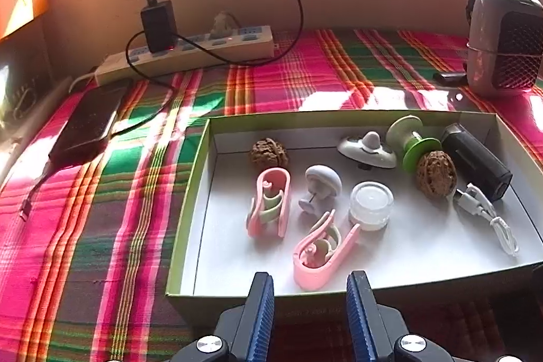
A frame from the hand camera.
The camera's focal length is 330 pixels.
If the image were mirrored left to right before planning, on which side, right or left, would the black case at column 477, row 161 appear? Answer: left
To slide the black case at column 477, row 161 away from the centre of the photo, which side of it should I push, left or right? Answer: left
If the white jar at column 371, row 205 gets towed away from the middle of the image, which side goes first, right or left? Answer: right
